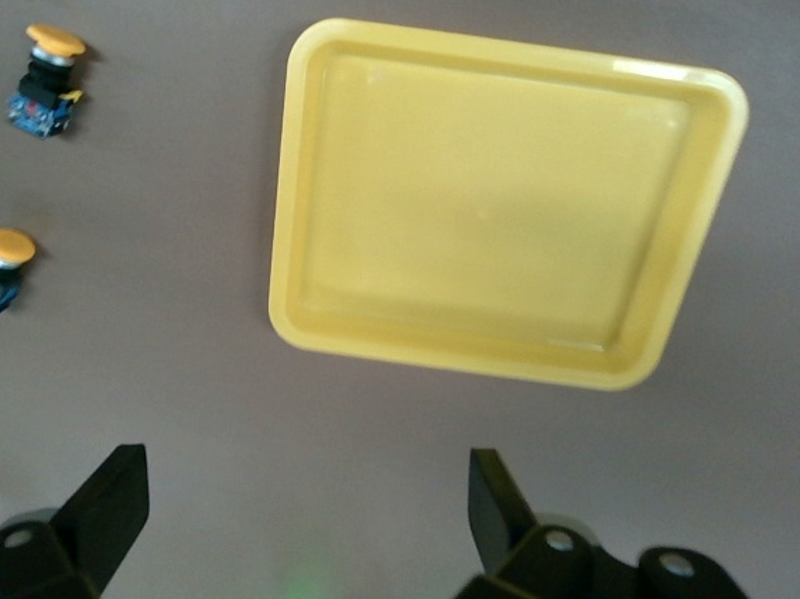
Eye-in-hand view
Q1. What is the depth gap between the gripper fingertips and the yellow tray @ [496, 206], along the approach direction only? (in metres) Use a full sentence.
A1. Moving straight along its axis, the tool tip reaches the level of the yellow tray @ [496, 206] after 0.293 m.

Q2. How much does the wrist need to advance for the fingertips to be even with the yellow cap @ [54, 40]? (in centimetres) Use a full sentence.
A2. Along where the gripper points, the separation between its tips and the yellow cap @ [54, 40] is 25.9 cm.

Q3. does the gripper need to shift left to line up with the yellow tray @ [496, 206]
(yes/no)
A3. No

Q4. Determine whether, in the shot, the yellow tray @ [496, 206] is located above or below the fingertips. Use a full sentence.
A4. The yellow tray @ [496, 206] appears above the fingertips in the shot.

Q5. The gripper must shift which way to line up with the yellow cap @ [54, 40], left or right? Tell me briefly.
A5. The yellow cap @ [54, 40] is positioned to the gripper's left.

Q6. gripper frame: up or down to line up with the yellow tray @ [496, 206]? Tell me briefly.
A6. Move up.

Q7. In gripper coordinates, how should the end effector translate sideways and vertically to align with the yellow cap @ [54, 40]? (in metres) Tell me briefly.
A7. Move 0.204 m left and 0.194 m up.

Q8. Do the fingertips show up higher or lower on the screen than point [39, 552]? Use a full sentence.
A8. In the photo, the fingertips appear higher than point [39, 552].

